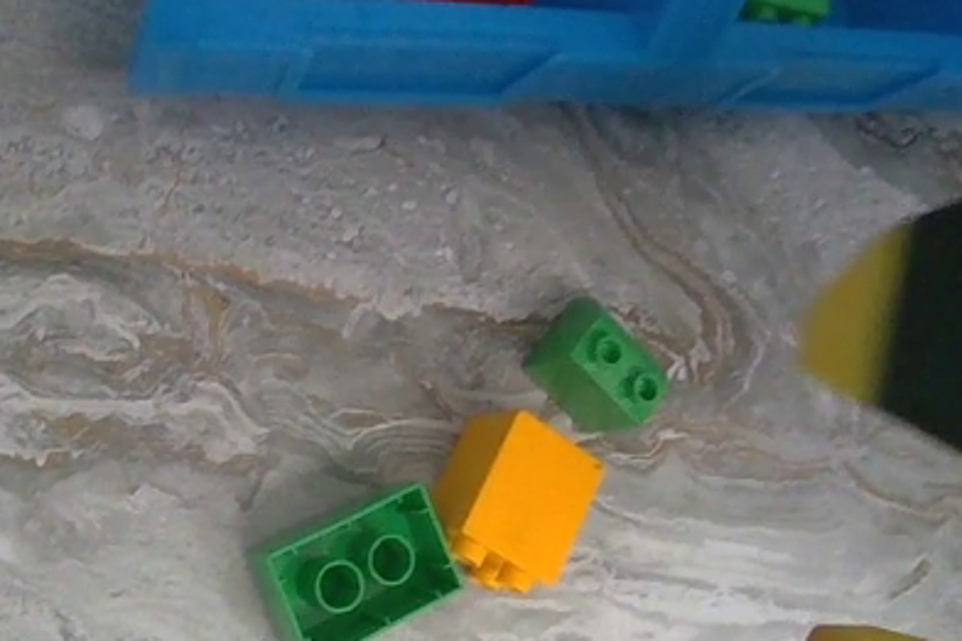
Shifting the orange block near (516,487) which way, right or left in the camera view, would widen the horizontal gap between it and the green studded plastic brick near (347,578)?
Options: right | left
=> right
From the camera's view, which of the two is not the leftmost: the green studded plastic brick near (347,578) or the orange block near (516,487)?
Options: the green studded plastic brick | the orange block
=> the orange block
